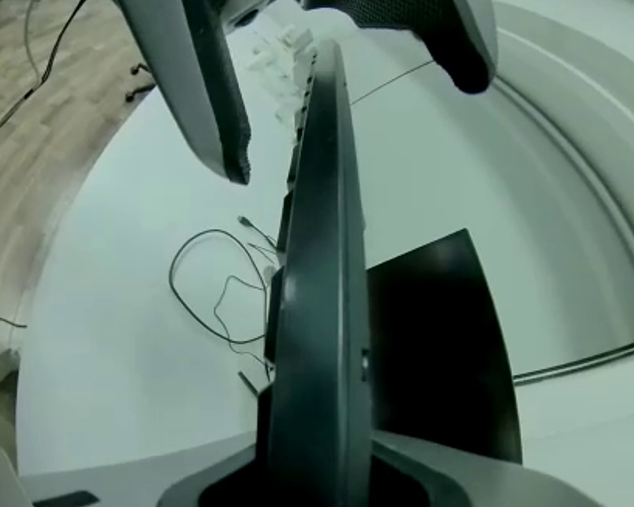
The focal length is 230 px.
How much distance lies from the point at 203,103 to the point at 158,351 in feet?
1.342

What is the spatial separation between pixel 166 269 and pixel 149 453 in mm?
330

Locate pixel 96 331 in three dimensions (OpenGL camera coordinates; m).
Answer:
(-0.333, -0.097, -0.260)

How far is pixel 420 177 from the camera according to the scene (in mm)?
880

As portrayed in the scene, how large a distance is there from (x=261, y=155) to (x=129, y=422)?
86.7 cm

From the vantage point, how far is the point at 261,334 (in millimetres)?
526

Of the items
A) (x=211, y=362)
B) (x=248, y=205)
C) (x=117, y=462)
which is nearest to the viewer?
(x=117, y=462)

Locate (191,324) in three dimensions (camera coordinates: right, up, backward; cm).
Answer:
(-24.3, -12.8, -40.1)

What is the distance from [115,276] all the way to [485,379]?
0.567 m

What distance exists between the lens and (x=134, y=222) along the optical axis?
0.388m

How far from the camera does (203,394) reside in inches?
14.02

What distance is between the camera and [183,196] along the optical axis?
512 mm

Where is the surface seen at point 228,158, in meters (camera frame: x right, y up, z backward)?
(-0.030, 0.034, -0.079)

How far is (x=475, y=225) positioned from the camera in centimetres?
68.1

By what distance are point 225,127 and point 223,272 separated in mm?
484

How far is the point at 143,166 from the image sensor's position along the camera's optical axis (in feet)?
1.481

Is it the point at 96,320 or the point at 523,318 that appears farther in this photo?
the point at 523,318

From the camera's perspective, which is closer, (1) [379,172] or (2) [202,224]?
(2) [202,224]

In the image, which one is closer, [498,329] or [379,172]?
[498,329]

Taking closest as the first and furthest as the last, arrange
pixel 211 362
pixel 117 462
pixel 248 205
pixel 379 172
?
pixel 117 462 → pixel 211 362 → pixel 248 205 → pixel 379 172

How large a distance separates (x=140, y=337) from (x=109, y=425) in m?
0.149

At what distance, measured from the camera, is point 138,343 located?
308mm

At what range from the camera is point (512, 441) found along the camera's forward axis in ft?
0.555
